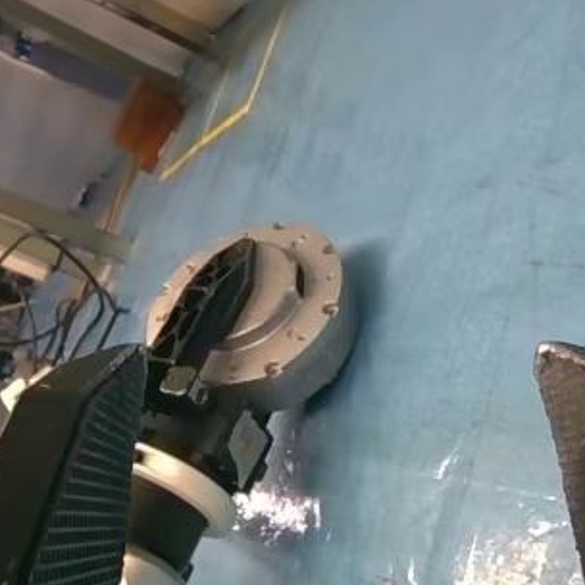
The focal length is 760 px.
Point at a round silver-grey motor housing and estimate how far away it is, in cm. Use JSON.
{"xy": [287, 347], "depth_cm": 30.8}
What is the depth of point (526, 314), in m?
0.245
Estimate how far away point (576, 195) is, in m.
0.247
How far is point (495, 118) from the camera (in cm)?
30.5
